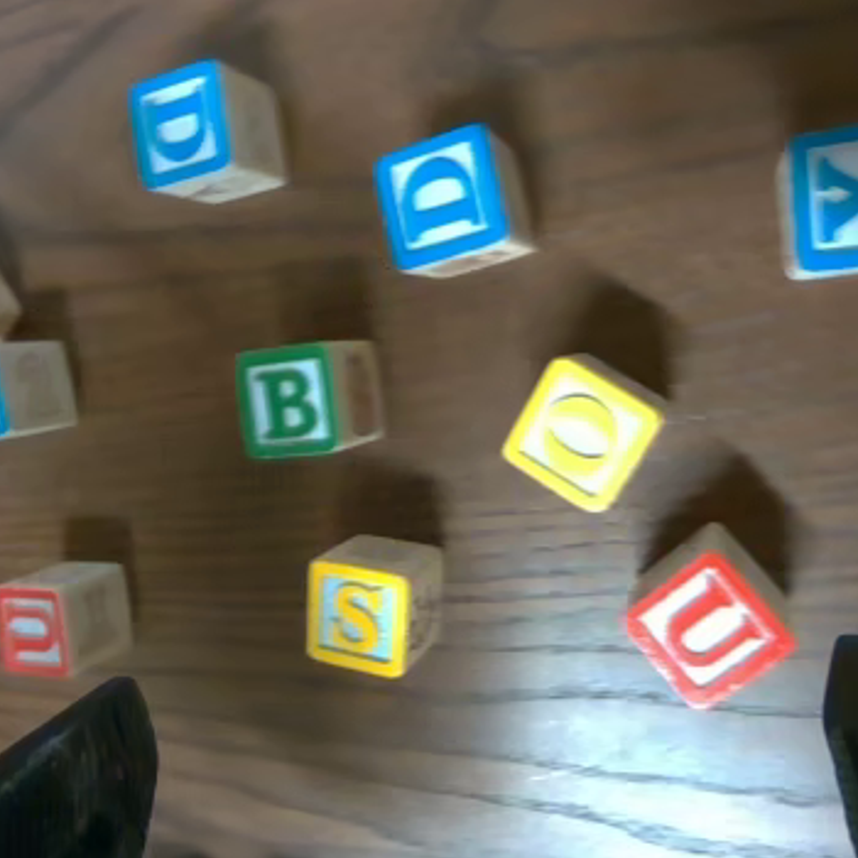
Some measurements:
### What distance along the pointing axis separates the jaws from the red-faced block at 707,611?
Approximately 0.08 m.

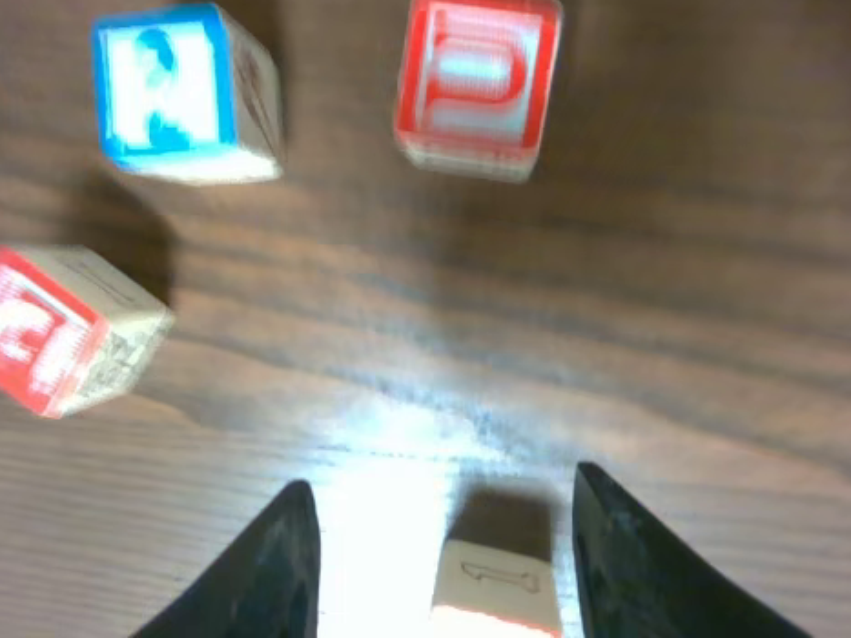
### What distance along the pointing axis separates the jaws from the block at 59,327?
Approximately 0.05 m.

